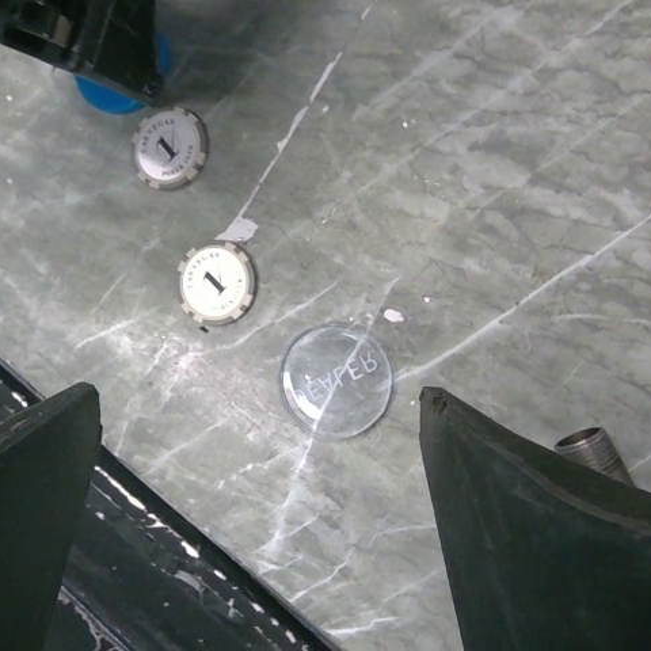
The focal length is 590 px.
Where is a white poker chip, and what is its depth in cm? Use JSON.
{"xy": [170, 139], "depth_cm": 28.2}
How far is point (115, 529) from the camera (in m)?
0.292
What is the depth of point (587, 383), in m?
0.230
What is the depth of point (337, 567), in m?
0.260
